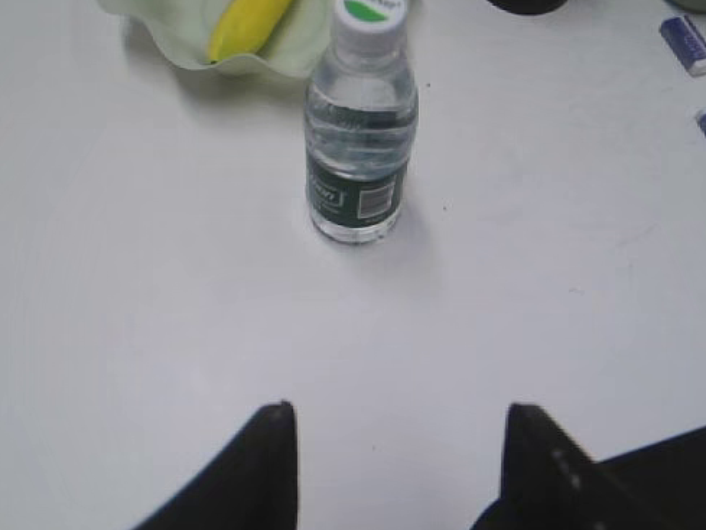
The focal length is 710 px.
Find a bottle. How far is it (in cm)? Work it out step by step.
Location: (363, 98)
Endpoints: (305, 111), (417, 111)
Span in pixels = 417 - 305 = 112 px
True span ≈ 5.4 cm
Depth = focal length × true span / span in pixels = 710 × 5.4 / 112 = 34.2 cm
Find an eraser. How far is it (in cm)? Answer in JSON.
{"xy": [680, 33], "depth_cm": 52.8}
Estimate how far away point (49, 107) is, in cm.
46.7
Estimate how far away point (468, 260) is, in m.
0.438
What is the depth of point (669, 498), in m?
0.384
